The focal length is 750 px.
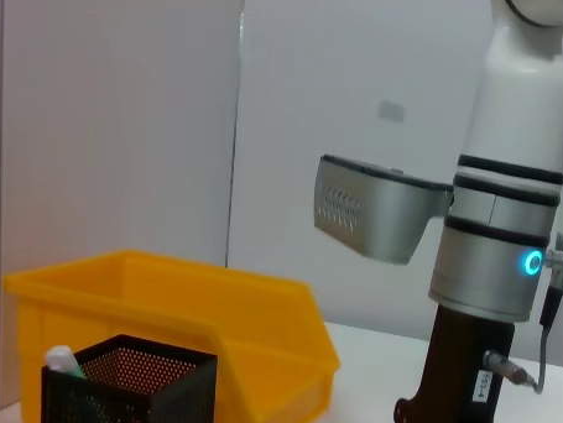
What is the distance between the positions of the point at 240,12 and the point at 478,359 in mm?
653

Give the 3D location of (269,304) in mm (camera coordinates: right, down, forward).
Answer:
(-10, 76, 608)

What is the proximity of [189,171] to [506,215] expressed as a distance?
547 mm

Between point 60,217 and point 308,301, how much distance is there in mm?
225

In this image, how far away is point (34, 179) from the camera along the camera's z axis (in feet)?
2.010

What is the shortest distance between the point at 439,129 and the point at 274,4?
0.810ft

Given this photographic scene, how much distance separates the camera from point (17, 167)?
0.594 m

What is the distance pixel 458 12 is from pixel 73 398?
24.61 inches

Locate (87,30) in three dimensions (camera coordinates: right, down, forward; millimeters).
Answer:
(-163, -153, 652)

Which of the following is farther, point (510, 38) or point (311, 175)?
point (311, 175)

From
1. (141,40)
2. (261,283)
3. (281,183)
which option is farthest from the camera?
(281,183)

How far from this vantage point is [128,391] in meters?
0.396

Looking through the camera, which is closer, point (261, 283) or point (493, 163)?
point (493, 163)

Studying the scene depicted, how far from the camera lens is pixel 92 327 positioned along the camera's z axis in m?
0.530

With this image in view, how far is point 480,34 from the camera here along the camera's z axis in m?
0.842

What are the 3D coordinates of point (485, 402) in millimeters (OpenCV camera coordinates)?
(100, 94, 366)

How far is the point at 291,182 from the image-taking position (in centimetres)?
93.1

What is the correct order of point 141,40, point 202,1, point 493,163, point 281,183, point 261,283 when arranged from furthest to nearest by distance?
point 281,183 → point 202,1 → point 141,40 → point 261,283 → point 493,163

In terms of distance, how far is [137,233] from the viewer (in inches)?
30.14

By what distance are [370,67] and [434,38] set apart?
0.261ft

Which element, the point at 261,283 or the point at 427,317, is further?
the point at 427,317

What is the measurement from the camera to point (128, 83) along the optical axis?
2.350 ft

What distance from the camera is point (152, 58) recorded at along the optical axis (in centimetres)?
75.0
